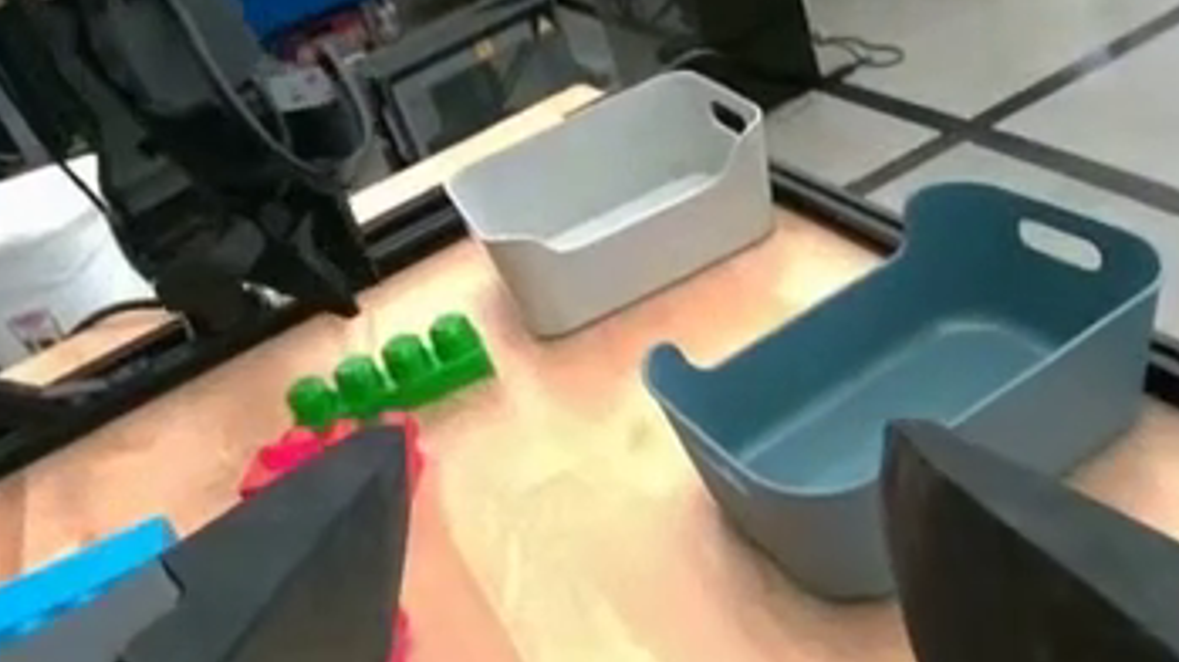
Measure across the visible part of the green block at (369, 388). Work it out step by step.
Physical span ≈ 12.3 cm
Endpoints: (295, 421), (481, 340)
Apparent span = √((481 - 295)² + (421 - 340)²) = 203 px
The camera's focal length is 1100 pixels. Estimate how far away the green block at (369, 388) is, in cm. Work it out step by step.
Distance = focal length · physical span / apparent span = 1100 · 12.3 / 203 = 66.7 cm
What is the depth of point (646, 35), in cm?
287.3
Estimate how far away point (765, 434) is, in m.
0.536
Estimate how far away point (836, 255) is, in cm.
66.5
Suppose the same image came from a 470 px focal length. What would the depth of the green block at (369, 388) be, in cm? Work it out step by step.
Distance = focal length · physical span / apparent span = 470 · 12.3 / 203 = 28.5 cm
